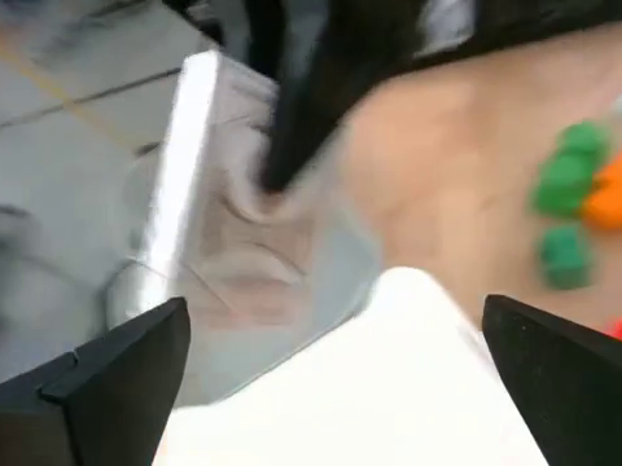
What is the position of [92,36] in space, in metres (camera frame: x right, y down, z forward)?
(-1.987, -1.787, 3.729)

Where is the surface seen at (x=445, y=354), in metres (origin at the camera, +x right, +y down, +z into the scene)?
(0.072, 0.065, 0.228)

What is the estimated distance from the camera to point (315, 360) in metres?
0.261

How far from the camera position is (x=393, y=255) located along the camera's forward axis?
0.344 meters

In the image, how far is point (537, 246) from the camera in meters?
0.303

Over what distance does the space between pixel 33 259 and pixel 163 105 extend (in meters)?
1.122

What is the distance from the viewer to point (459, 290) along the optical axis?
30.7cm

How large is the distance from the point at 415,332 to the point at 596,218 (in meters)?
0.156

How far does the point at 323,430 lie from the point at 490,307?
0.184 m

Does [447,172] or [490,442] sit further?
[447,172]

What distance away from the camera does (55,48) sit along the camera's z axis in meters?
3.974

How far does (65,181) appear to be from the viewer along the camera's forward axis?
241.0 cm

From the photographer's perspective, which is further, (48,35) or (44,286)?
(48,35)

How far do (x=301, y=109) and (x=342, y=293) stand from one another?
150 millimetres

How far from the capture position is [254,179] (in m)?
0.149

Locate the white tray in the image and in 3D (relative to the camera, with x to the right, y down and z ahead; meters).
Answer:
(421, 363), at (0.061, 0.072, 0.233)

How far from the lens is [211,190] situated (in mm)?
141

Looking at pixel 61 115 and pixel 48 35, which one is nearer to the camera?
pixel 61 115
